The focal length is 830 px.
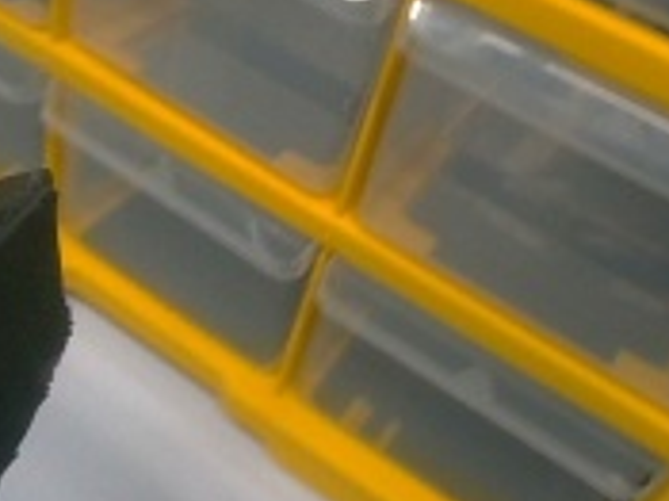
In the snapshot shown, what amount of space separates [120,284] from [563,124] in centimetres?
21.2

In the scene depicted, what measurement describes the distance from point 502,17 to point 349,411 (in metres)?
0.168

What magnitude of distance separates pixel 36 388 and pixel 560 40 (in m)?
0.146

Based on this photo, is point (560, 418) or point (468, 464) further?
point (468, 464)

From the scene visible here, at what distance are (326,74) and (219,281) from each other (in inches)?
4.15

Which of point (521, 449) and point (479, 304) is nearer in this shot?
point (479, 304)

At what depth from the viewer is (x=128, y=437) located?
1.066 ft

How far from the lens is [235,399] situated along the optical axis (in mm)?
325

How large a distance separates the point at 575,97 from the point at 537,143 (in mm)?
23

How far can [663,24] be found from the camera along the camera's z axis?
18.3 cm

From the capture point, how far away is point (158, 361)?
0.352 meters

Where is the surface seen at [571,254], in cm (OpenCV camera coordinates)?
(6.4, 0.1, 22.6)

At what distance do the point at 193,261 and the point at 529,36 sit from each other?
6.57 inches

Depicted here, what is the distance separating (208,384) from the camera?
1.102 ft

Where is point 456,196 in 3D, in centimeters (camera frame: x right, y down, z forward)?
(3.5, -1.6, 23.6)

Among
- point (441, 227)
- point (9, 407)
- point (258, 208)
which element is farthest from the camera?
point (258, 208)

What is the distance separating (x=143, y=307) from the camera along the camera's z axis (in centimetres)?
33.9

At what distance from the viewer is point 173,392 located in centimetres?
34.4

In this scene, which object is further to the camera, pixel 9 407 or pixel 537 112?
pixel 537 112

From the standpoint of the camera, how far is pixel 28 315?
0.281 feet

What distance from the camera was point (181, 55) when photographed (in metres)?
0.264

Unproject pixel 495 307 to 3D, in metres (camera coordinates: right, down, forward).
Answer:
(0.047, 0.016, 0.248)

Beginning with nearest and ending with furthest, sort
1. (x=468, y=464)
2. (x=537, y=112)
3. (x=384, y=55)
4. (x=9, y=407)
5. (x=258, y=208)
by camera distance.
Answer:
1. (x=9, y=407)
2. (x=537, y=112)
3. (x=384, y=55)
4. (x=258, y=208)
5. (x=468, y=464)
